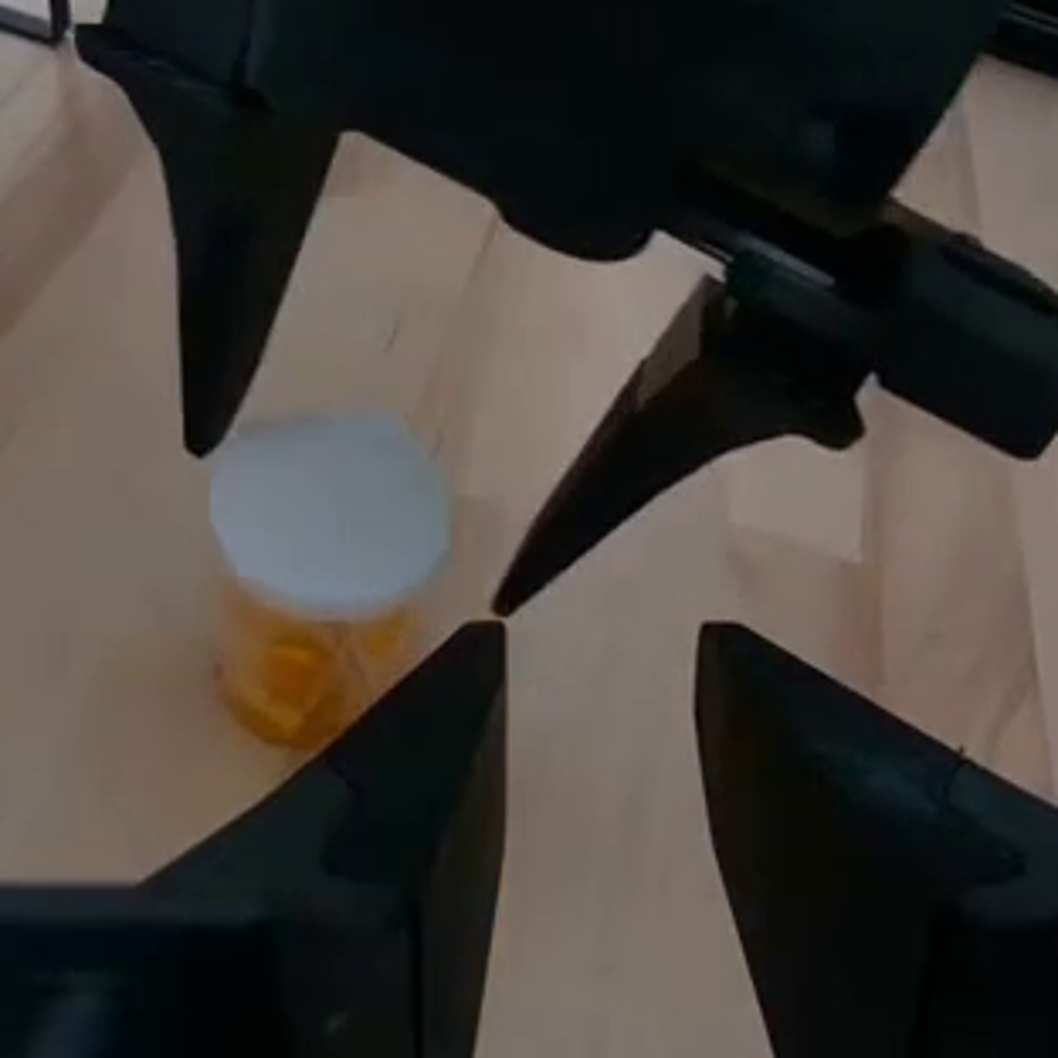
Quick one: is the white cap under 80 mm wide? -> Yes.
distance camera the white cap -> Approx. 204 mm.
